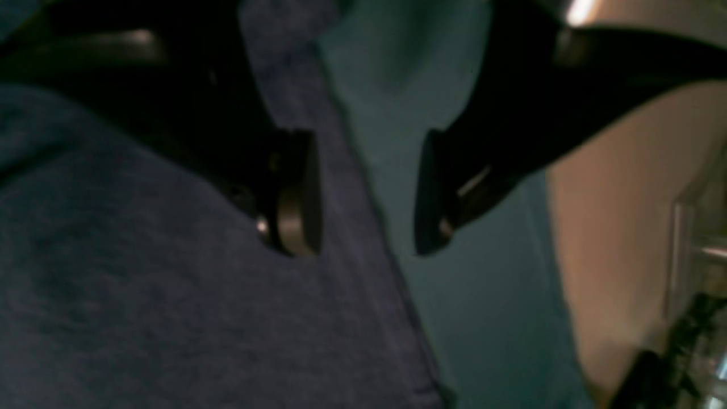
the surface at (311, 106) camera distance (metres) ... 0.19
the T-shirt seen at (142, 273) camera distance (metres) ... 0.16
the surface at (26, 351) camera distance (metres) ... 0.14
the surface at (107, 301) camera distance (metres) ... 0.15
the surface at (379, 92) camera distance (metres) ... 0.21
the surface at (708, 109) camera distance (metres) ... 0.47
